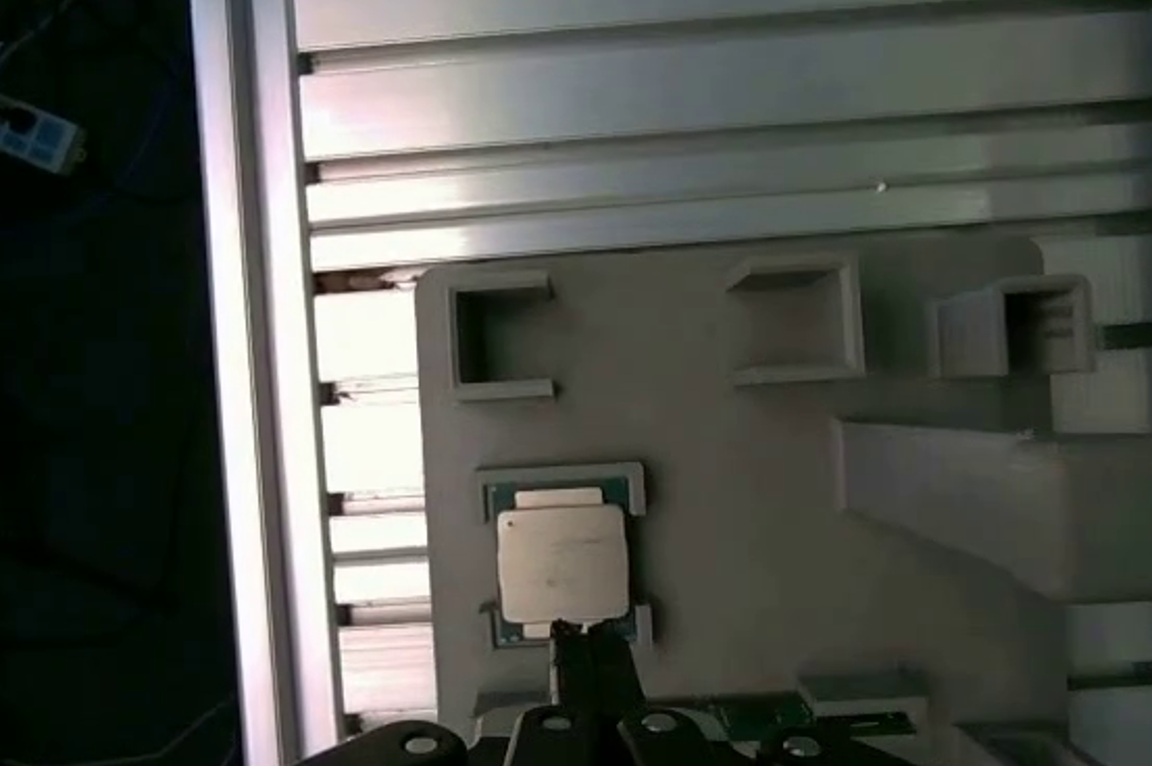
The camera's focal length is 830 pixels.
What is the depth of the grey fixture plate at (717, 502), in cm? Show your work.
Physical size ≈ 15.5 cm
Opposite edges: (729, 246), (750, 693)
Size in pixels = √((750 − 729)² + (693 − 246)²) = 447 px
Depth = focal length × physical size / size in pixels = 830 × 15.5 / 447 = 28.8 cm
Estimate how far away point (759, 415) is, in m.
0.28
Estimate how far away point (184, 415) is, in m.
1.13
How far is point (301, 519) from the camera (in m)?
0.29
